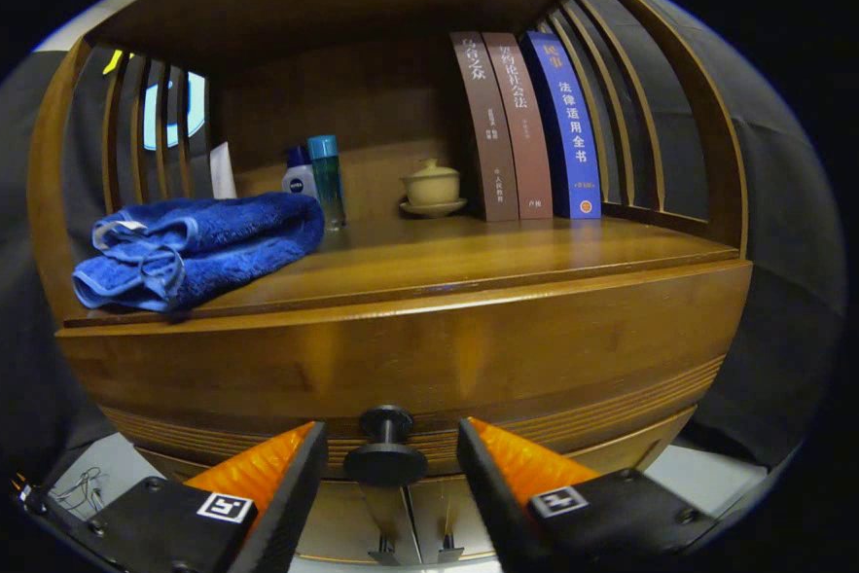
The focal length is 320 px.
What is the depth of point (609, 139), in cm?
25.6
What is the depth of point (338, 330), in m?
0.129
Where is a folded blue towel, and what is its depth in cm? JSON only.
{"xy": [197, 249], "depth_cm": 16.6}
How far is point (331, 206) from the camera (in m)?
0.384
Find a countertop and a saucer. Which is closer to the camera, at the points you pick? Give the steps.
Countertop: pixel (499, 254), depth: about 17.4 cm
Saucer: pixel (433, 208), depth: about 36.4 cm
Depths: 17.4 < 36.4
Closer to the camera: countertop
